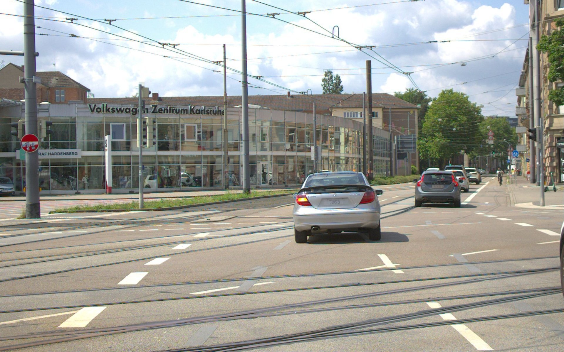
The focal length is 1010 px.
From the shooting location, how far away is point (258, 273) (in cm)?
1405

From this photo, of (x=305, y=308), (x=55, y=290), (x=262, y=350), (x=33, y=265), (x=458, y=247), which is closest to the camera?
(x=262, y=350)

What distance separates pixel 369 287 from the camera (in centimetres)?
1230

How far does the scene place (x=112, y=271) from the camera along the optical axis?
14.5 metres

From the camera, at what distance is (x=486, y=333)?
28.6 ft

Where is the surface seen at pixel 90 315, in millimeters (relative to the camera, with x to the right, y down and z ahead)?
(-1908, 1431, 10118)

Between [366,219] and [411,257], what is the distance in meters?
2.70

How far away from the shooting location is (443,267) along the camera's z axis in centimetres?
1456

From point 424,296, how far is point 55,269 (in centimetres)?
624

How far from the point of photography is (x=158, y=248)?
750 inches

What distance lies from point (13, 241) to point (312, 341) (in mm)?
14160

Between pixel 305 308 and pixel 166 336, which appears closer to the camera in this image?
pixel 166 336

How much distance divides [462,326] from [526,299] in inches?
83.9

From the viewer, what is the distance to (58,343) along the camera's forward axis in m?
8.58

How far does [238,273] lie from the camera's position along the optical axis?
1396cm

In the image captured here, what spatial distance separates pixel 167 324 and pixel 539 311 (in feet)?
12.1

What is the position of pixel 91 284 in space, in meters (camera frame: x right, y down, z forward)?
(-2.41, 1.43, 12.87)

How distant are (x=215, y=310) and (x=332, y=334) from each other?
1.88 metres

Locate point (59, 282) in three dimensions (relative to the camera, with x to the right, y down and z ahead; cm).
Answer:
(-291, 144, 1331)

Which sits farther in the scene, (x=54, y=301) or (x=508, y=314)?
(x=54, y=301)

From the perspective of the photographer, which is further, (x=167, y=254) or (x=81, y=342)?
(x=167, y=254)

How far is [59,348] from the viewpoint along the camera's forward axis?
8.29 m

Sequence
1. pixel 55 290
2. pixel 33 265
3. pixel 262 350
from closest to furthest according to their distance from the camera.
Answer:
pixel 262 350
pixel 55 290
pixel 33 265
